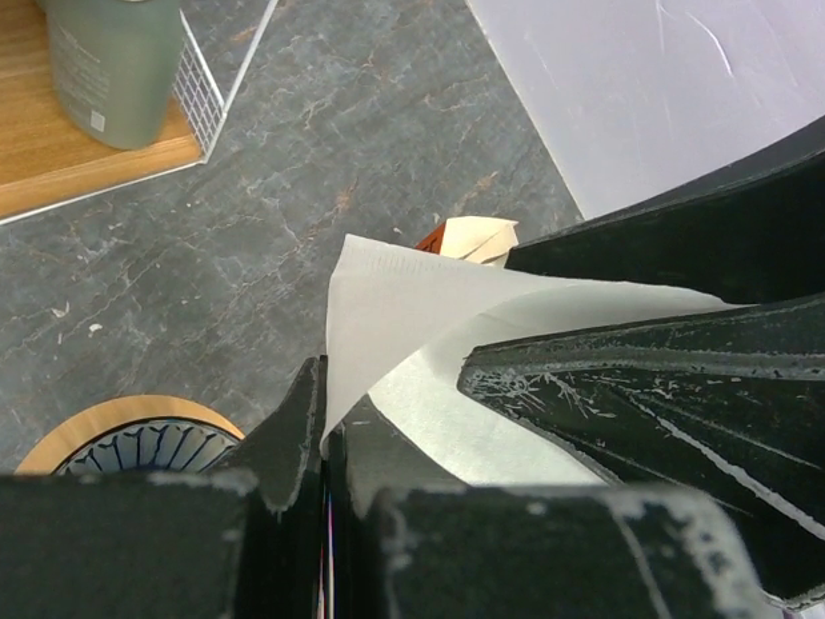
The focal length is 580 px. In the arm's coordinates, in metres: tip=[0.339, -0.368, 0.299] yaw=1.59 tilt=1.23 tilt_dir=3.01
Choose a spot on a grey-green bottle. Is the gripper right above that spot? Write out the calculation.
Grey-green bottle: at (116, 32)
Spot straight below the gripper: (328, 372)
Offset right in the picture: about -0.066 m
Offset up in the picture: about 0.207 m
Picture right, in the arm's axes = (cos(yaw), sin(yaw)) = (cos(1.59), sin(1.59)) = (-0.019, 1.000)
Picture up, in the arm's axes = (-sin(yaw), cos(yaw)) = (-1.000, -0.019)
Move = offset right * picture right + offset up * picture up = -0.066 * (-0.019, 1.000) + 0.207 * (-1.000, -0.019) = (-0.206, -0.070) m
New position = tip + move = (0.339, -0.368) + (-0.206, -0.070) = (0.133, -0.438) m
Length of the move = sqrt((-0.206)^2 + (-0.070)^2) = 0.218 m
Lined up (within 0.02 m)? 0.218 >= 0.02, so no
